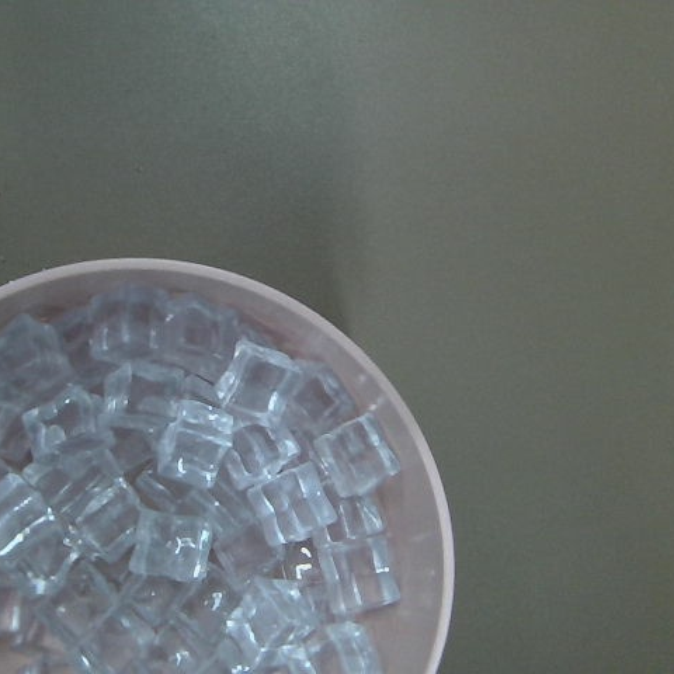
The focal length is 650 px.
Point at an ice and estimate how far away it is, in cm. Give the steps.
Pixel: (291, 506)
Endpoints: (261, 520), (323, 491)
Size in pixels = √((323 - 261)² + (520 - 491)²) = 68 px
Real size ≈ 2.6 cm
Distance from the camera = focal length × real size / size in pixels = 650 × 2.6 / 68 = 24.9 cm
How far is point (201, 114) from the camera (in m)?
0.293
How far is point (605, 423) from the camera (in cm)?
30.8
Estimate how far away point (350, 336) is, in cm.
30.1
